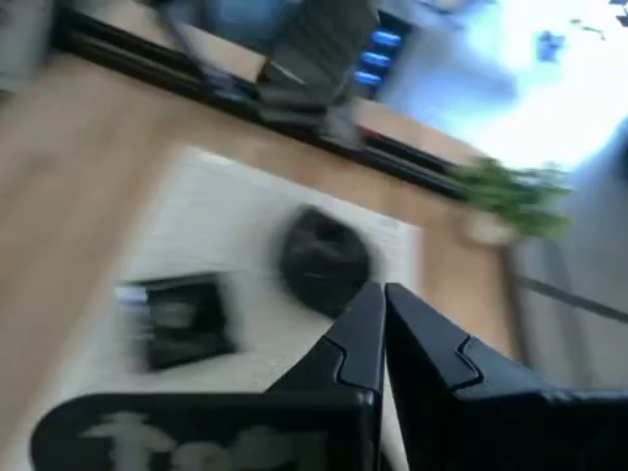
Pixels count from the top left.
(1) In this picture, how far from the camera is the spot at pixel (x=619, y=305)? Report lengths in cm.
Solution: Roughly 210.8 cm.
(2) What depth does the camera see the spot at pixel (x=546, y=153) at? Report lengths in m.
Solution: Roughly 2.856 m.
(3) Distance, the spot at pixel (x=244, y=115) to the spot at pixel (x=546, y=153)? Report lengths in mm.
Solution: Roughly 2832 mm.
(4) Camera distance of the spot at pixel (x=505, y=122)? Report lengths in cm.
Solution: Roughly 293.1 cm.
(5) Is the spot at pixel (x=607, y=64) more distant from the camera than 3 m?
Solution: Yes.
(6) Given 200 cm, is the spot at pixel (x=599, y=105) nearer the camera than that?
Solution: No.
